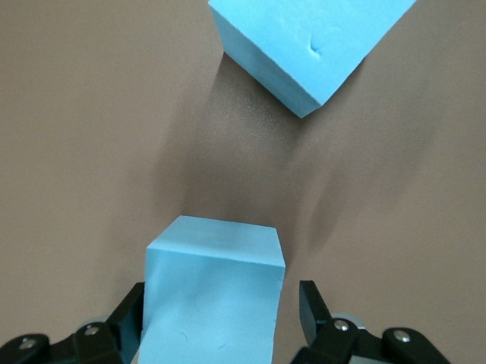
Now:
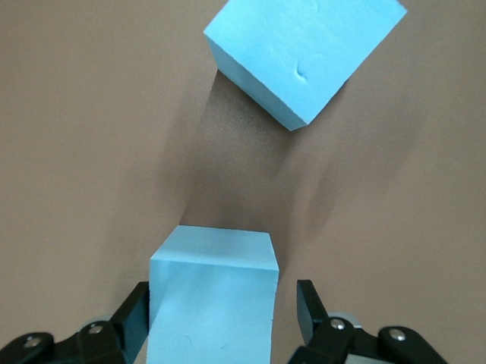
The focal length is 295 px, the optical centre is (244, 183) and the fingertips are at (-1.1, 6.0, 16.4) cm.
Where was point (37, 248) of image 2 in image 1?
[34, 246]
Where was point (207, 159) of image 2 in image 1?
[212, 148]
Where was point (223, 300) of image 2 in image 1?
[223, 296]
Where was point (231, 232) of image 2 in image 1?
[236, 225]
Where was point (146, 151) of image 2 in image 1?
[148, 139]
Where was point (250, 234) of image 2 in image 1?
[255, 228]
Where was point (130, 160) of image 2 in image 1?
[131, 148]
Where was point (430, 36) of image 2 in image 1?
[455, 15]
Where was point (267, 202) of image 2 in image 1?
[275, 195]
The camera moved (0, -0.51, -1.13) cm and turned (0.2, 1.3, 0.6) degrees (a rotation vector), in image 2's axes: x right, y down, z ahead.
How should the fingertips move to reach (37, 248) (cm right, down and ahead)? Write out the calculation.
Same point in image 1: (34, 246)
Lens distortion: small
With the camera's turn undone = (34, 246) rotated by (-0.2, -1.3, -0.6) degrees = (24, 250)
Parallax in x = 24 - 37 = -13 px
Pixels from centre = 24 - 244 = -220 px
Depth = (focal length * move right - pixels from centre * move ahead) / parallax = (295 * 0 - (-220) * (-1.13)) / (-13) = (0 - 248.6) / (-13) = -248.6 / (-13) = 19.1 cm
Right of the camera: about -13.6 cm
Down from the camera: about 4.3 cm
Offset = (right, down, depth) - fingertips = (-13.6, 4.3, 19.1) - (-1.1, 6.0, 16.4) = (-12.5, -1.7, 2.7) cm
Between the fingers? no
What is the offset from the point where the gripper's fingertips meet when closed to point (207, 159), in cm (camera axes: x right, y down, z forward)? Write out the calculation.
Same point in image 1: (212, 148)
Lens distortion: small
With the camera's turn undone = (212, 148) rotated by (-0.2, -1.3, -0.6) degrees = (205, 149)
Parallax in y = 149 - 159 = -10 px
Pixels from centre = 149 - 183 = -34 px
Depth = (focal length * move down - pixels from centre * move ahead) / parallax = (295 * (-0.51) - (-34) * (-1.13)) / (-10) = (-150.45 - 38.42) / (-10) = -188.87 / (-10) = 18.9 cm
Right of the camera = (x - centre x) * depth / focal length = (207 - 244) * 18.9 / 295 = -2.4 cm
Down from the camera = (y - centre y) * depth / focal length = (159 - 183) * 18.9 / 295 = -1.5 cm
Offset = (right, down, depth) - fingertips = (-2.4, -1.5, 18.9) - (-1.1, 6.0, 16.4) = (-1.3, -7.5, 2.5) cm
Between the fingers? no
